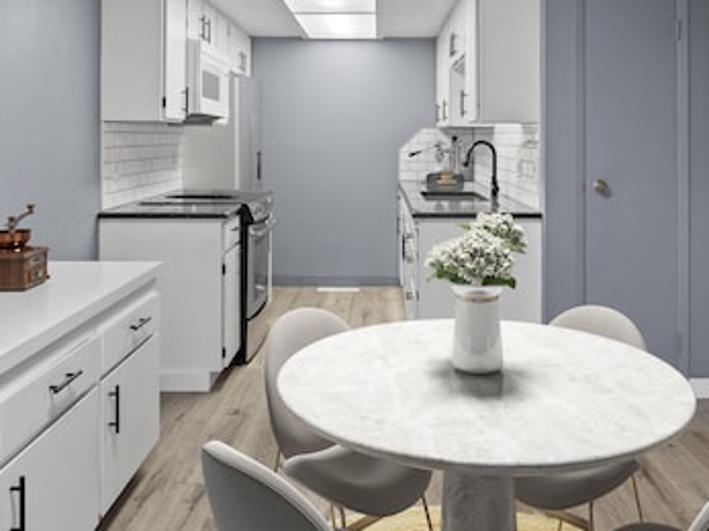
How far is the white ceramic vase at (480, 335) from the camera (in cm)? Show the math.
Endpoints: (478, 286), (477, 374)
Actual size: about 22.3 cm
Size in the image = sqrt((478 - 477)^2 + (374 - 286)^2) = 88 px
Focal length: about 740 px
Depth = focal length * actual size / size in the image = 740 * 22.3 / 88 = 187.5 cm
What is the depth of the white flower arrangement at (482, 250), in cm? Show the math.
Endpoints: (428, 253), (525, 252)
Actual size: about 23.9 cm
Size in the image = sqrt((525 - 428)^2 + (253 - 252)^2) = 97 px
Depth = focal length * actual size / size in the image = 740 * 23.9 / 97 = 182.3 cm
